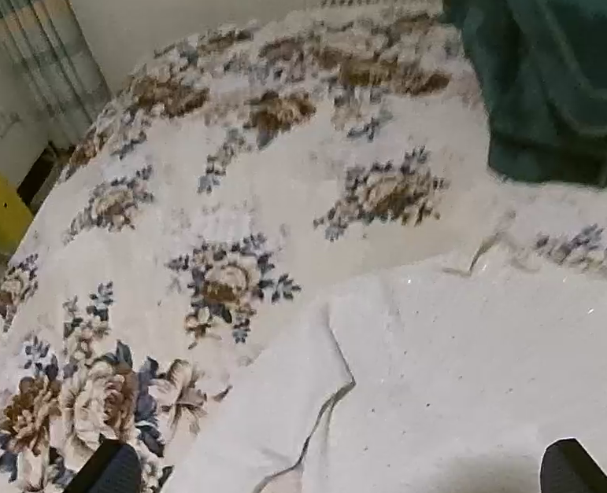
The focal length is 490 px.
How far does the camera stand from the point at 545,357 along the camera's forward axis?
0.567 metres

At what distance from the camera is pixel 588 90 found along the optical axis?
61.4 centimetres

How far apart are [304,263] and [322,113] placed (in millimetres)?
413

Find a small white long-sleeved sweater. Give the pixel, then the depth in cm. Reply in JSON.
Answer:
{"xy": [461, 397], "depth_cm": 55.7}

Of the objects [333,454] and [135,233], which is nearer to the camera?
[333,454]

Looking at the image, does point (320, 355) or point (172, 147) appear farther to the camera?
point (172, 147)

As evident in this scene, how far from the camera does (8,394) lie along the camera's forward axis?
2.313 ft

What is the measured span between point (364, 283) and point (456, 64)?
665 millimetres

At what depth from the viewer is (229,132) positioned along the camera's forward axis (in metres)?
1.056

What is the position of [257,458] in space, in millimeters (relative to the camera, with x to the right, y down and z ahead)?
(-61, 259, 554)

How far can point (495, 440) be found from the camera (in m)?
0.508

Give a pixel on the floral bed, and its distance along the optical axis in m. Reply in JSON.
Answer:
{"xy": [211, 208], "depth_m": 0.896}

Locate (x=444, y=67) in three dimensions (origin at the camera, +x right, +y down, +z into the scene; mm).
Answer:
(325, -434, 1061)

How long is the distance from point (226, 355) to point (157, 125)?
71.3cm

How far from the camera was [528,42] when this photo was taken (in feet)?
2.271

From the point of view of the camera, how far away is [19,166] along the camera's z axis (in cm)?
194.3

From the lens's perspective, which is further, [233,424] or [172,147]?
[172,147]

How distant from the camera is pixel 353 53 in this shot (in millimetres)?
1178

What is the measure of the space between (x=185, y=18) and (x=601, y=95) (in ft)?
5.242
